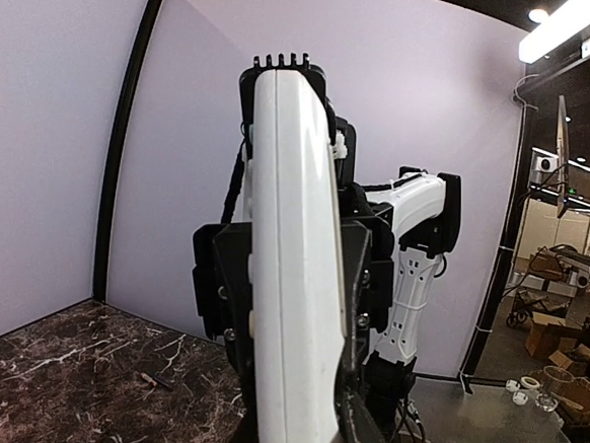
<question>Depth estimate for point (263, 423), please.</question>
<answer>6.7cm.</answer>
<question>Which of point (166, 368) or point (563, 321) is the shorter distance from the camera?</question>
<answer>Point (166, 368) is the nearer one.</answer>
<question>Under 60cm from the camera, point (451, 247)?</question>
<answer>Yes.</answer>
